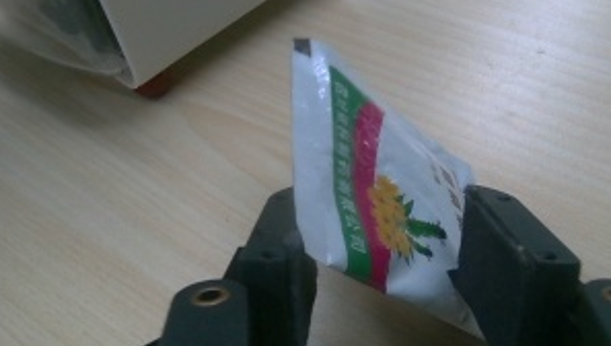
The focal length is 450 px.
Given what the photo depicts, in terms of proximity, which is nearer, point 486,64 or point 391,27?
point 486,64

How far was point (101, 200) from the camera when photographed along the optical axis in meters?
0.163

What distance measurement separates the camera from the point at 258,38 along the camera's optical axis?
22.0 cm

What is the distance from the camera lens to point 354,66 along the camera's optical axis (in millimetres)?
201

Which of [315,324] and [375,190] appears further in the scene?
[315,324]

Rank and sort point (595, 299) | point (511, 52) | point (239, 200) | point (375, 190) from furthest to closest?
point (511, 52), point (239, 200), point (375, 190), point (595, 299)

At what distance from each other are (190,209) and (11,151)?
0.080 meters

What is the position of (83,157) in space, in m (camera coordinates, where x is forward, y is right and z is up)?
(0.177, -0.083, 0.006)

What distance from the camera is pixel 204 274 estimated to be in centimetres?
14.0

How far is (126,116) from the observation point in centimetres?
19.0

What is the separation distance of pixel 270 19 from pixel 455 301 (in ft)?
0.593

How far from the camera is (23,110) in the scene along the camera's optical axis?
0.197 m

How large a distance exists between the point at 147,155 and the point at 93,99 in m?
0.045

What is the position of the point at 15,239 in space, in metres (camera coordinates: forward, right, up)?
(0.155, -0.095, -0.022)

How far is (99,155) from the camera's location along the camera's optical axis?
177 mm

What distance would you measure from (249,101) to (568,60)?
0.145 metres

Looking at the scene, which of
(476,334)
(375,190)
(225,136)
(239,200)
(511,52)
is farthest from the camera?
(511,52)

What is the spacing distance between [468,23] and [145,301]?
189 millimetres

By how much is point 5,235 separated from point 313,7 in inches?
6.65

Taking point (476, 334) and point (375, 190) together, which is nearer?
point (375, 190)

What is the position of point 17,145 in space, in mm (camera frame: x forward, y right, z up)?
(184, -111, 11)

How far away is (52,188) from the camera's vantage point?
16.8cm

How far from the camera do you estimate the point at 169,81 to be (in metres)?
0.198
